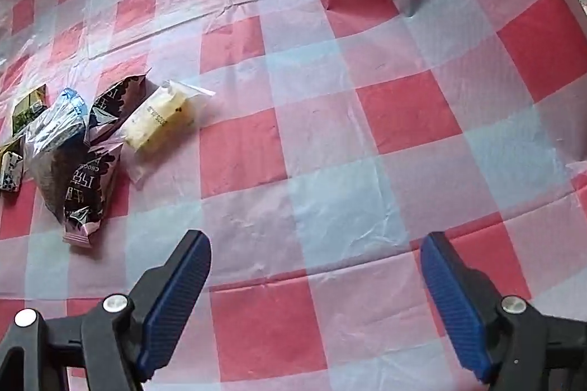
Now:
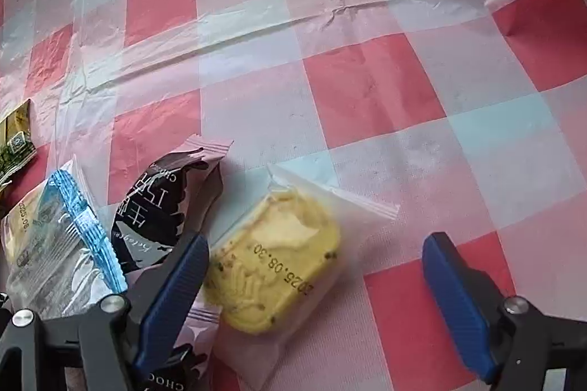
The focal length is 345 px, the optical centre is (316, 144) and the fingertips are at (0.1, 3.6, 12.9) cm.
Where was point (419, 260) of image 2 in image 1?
[228, 120]
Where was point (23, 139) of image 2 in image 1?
[41, 104]
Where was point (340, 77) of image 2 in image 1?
[217, 40]
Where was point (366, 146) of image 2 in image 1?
[218, 71]
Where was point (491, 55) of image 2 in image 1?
[309, 21]
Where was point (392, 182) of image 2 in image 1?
[224, 86]
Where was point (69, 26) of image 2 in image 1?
[80, 24]
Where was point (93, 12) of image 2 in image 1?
[96, 15]
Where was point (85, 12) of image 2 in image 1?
[91, 15]
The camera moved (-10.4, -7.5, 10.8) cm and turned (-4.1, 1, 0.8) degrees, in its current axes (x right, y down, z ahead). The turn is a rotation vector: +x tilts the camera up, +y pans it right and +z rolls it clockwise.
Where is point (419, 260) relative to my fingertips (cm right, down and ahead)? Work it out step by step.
Same point in image 1: (228, 120)
Lens distortion: small
Corrected for the turn = (228, 120) rotated by (4.1, -1, -0.8) degrees = (220, 96)
Parallax in x = 220 - 419 = -199 px
Pixels from centre = 220 - 316 = -96 px
Depth = (focal length × move right - pixels from centre × move ahead) / parallax = (345 × (-10.4) - (-96) × 10.8) / (-199) = (-3588 - (-1036.8)) / (-199) = -2551.2 / (-199) = 12.8 cm
Right of the camera ≈ 4.1 cm
Down from the camera ≈ 4.6 cm
Offset = (right, down, depth) - fingertips = (4.1, 4.6, 12.8) - (0.1, 3.6, 12.9) = (4.0, 1.0, -0.1) cm
Would the fingertips close on that exact spot? maybe
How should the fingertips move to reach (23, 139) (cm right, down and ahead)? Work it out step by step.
Same point in image 1: (41, 104)
Lens distortion: too large to triangulate
Depth ≈ 16.6 cm
Right of the camera ≈ -19.3 cm
Down from the camera ≈ -0.3 cm
Offset = (right, down, depth) - fingertips = (-19.3, -0.3, 16.6) - (0.1, 3.6, 12.9) = (-19.4, -3.9, 3.7) cm
Would the fingertips close on that exact spot? no
